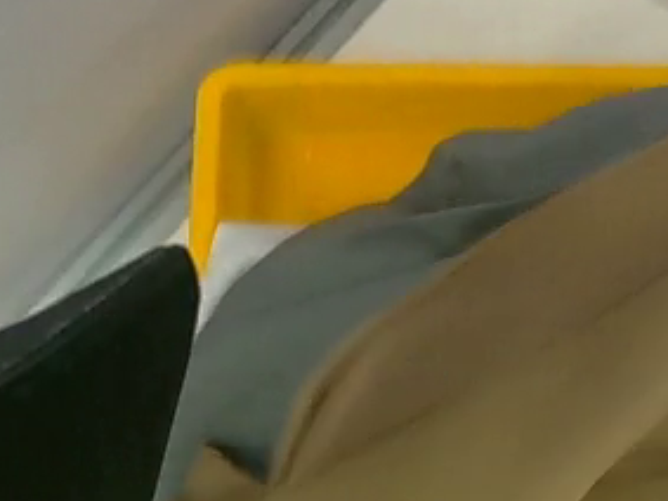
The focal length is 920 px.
What depth would a depth sensor at the camera report for the spot at (206, 166) (meters)? A rough figure will do. 0.42 m
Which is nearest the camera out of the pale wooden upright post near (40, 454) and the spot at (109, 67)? There isn't a pale wooden upright post in this view.
At what distance from the camera does the spot at (272, 161) appear (meters)? A rough figure will do. 0.47 m
What depth does the camera see the yellow bin near (367, 128) at (meters)? A rough figure will do. 0.47 m
